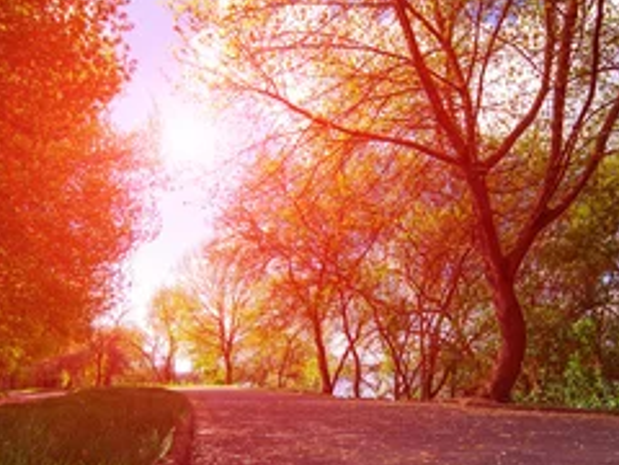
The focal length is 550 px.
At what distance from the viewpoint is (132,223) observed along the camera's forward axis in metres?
19.6

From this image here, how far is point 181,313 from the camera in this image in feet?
166

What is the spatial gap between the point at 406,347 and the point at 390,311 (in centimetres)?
255

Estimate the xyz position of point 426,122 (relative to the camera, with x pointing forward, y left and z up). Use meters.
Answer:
(10.95, -2.39, 2.09)

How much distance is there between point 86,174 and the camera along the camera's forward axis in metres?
15.8

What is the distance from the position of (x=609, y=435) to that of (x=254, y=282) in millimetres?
14960

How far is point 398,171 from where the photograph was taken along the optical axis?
12053 mm

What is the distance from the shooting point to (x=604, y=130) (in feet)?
30.5

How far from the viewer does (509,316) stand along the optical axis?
10.1 meters

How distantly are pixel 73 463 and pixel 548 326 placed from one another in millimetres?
12822

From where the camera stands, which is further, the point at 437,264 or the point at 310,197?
the point at 437,264

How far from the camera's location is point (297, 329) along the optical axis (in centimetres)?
2537

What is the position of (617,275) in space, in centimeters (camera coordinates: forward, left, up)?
(1262, -751, -110)

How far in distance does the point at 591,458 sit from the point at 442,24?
7589mm

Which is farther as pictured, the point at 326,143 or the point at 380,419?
the point at 326,143

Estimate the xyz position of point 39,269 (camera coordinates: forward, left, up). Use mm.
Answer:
(14105, 6615, -1059)

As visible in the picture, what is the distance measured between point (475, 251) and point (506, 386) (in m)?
6.38

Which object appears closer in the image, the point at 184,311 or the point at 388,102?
the point at 388,102

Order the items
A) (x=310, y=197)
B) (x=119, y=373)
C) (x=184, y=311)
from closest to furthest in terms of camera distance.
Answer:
(x=310, y=197), (x=184, y=311), (x=119, y=373)

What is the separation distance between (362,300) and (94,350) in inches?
1379

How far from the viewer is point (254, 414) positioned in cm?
1015

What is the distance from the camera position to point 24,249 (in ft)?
37.9

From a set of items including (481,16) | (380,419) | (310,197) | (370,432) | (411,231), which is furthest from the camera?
(411,231)
